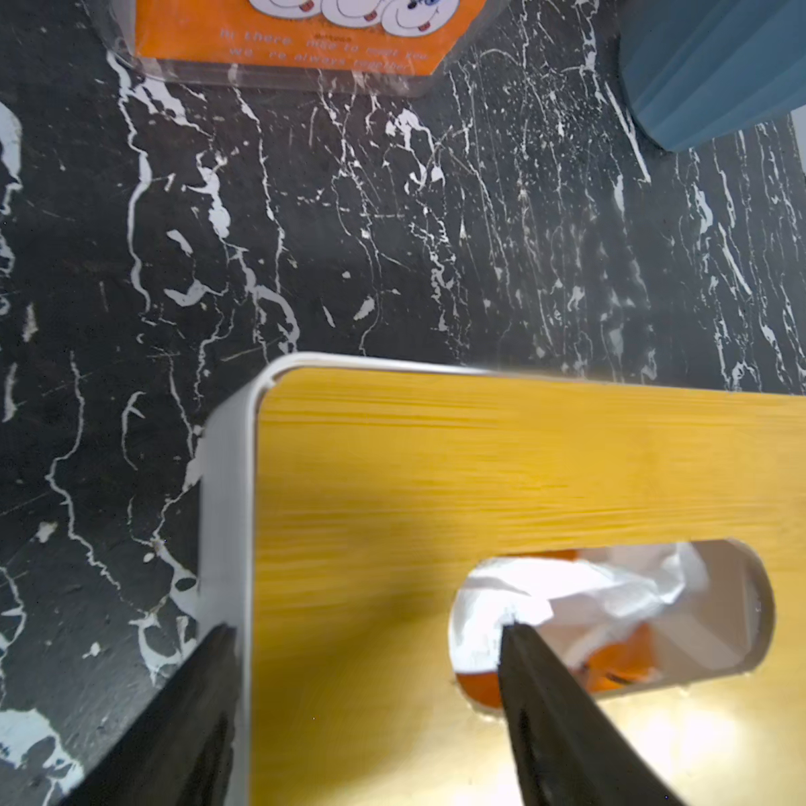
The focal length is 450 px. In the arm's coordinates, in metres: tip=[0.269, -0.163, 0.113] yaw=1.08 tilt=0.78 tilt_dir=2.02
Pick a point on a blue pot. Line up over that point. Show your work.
Blue pot: pixel (721, 63)
Where the gripper would land: (376, 648)
Error right in the picture ≈ 0.279 m
Error up in the picture ≈ 0.275 m
Picture right, in the arm's axes = (cos(yaw), sin(yaw)) = (cos(1.08), sin(1.08)) = (0.471, 0.882)
Picture up, in the arm's axes = (-sin(yaw), cos(yaw)) = (-0.882, 0.471)
Move = error right · picture right + error up · picture up = 0.279 · (0.471, 0.882) + 0.275 · (-0.882, 0.471) = (-0.111, 0.376) m
Target = tip + move = (0.269, -0.163) + (-0.111, 0.376) = (0.158, 0.213) m
Length of the move = √((-0.111)² + 0.376²) = 0.392 m
Already lined up (within 0.02 m)? 0.392 ≥ 0.02, so no
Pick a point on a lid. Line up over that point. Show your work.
Lid: pixel (548, 474)
Where the gripper would land: (376, 648)
Error right in the picture ≈ 0.052 m
Error up in the picture ≈ 0.034 m
Picture right, in the arm's axes = (cos(yaw), sin(yaw)) = (cos(1.08), sin(1.08)) = (0.471, 0.882)
Picture up, in the arm's axes = (-sin(yaw), cos(yaw)) = (-0.882, 0.471)
Move = error right · picture right + error up · picture up = 0.052 · (0.471, 0.882) + 0.034 · (-0.882, 0.471) = (-0.005, 0.062) m
Target = tip + move = (0.269, -0.163) + (-0.005, 0.062) = (0.264, -0.101) m
Length of the move = √((-0.005)² + 0.062²) = 0.062 m
Already lined up (within 0.02 m)? 0.062 ≥ 0.02, so no
